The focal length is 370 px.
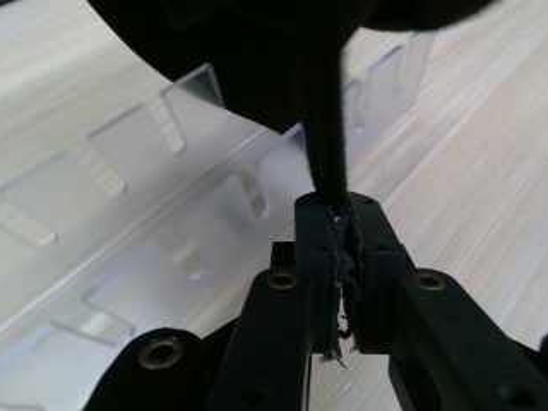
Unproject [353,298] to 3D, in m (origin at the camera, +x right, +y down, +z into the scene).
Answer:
(0.018, 0.021, 0.084)

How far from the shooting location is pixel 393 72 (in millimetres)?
197

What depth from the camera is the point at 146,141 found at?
188mm

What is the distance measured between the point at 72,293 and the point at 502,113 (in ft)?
0.95

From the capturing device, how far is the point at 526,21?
311mm

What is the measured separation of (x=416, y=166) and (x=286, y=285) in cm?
18.1

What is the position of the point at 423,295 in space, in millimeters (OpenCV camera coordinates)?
(28, 17, 68)

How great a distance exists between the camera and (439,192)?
8.52 inches

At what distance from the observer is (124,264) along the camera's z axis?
0.417 feet

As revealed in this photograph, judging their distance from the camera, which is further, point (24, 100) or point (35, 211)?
point (24, 100)

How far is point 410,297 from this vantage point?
2.69 inches

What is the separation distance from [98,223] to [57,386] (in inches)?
3.19

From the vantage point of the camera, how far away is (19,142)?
0.877 ft

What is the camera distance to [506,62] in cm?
28.1

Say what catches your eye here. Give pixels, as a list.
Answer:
- clear plastic rack [112, 223]

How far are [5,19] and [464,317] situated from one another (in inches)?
17.91

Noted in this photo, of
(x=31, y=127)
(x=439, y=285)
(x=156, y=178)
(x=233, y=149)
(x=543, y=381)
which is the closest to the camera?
(x=543, y=381)

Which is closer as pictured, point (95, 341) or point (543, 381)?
point (543, 381)
